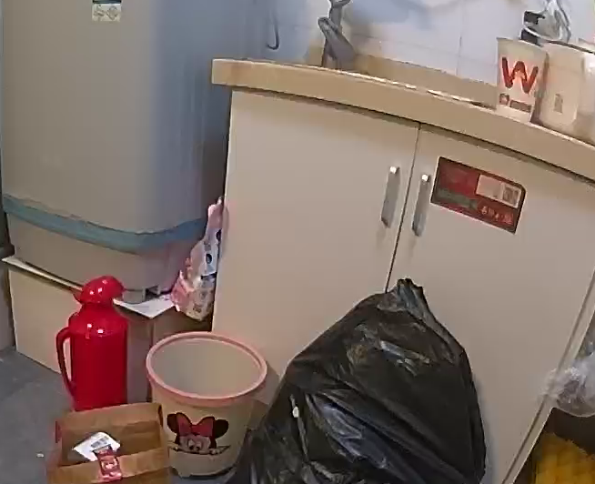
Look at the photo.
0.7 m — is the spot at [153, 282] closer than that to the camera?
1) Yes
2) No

2

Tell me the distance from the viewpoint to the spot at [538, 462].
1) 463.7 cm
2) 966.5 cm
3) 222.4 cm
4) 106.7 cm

4

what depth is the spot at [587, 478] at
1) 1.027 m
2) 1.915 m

1

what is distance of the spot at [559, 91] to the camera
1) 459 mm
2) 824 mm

2

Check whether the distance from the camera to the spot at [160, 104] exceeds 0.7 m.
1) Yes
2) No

1

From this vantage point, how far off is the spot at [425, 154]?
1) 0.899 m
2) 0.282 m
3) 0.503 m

1

